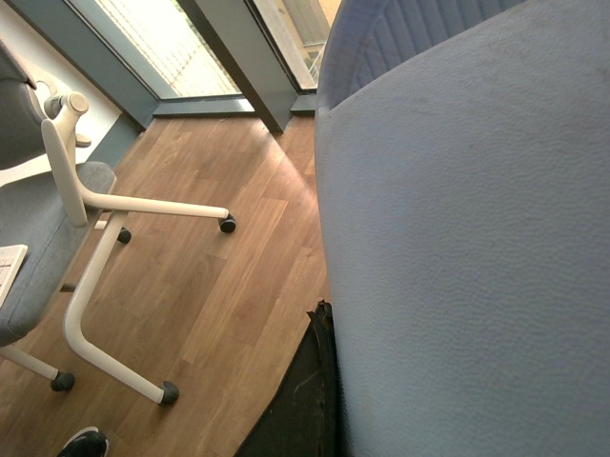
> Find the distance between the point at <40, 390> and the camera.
About 108.6 centimetres.
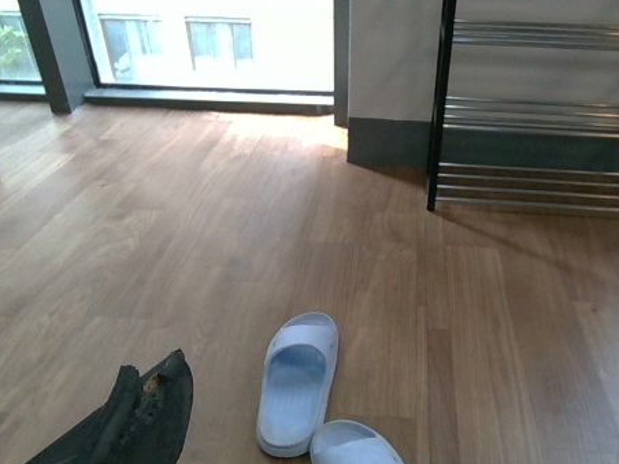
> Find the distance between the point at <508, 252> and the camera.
About 99.2 centimetres.
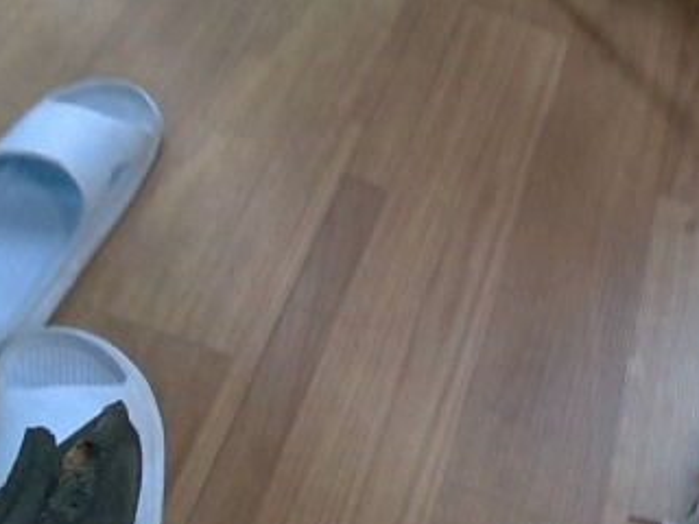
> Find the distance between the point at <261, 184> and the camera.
About 65.6 centimetres.
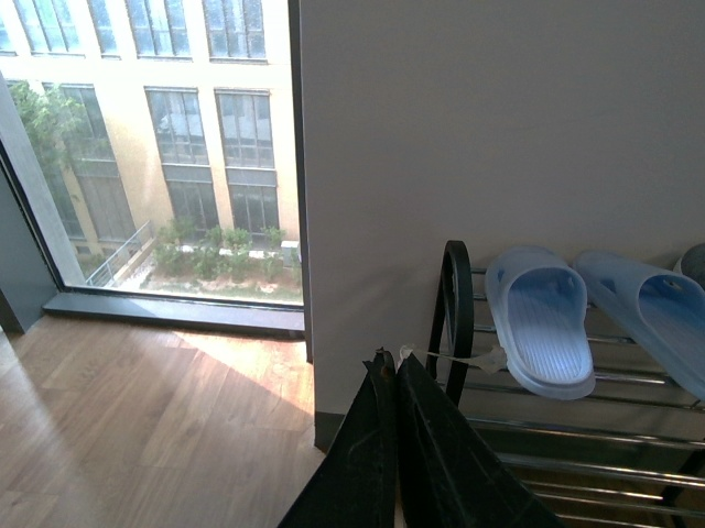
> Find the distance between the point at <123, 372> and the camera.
About 104.4 centimetres.
